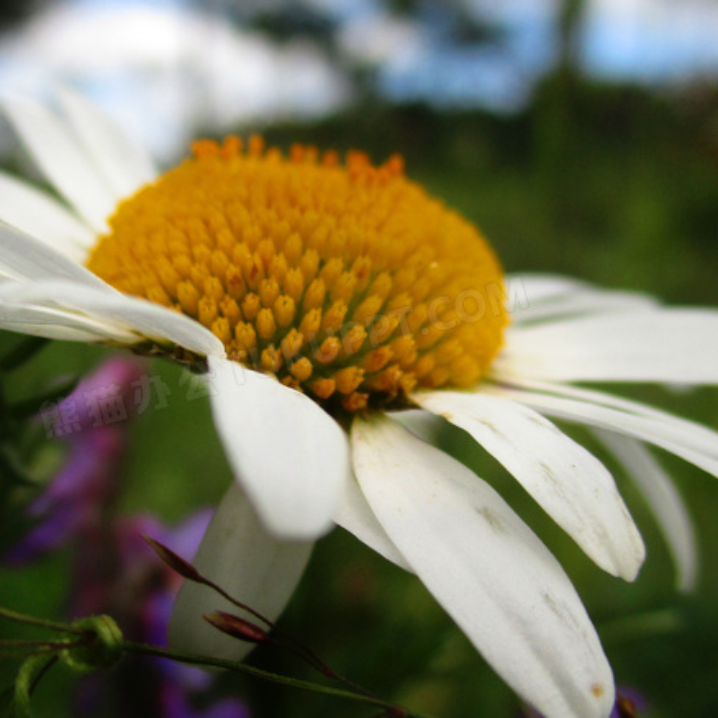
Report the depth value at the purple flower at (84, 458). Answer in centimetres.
Roughly 7 cm.

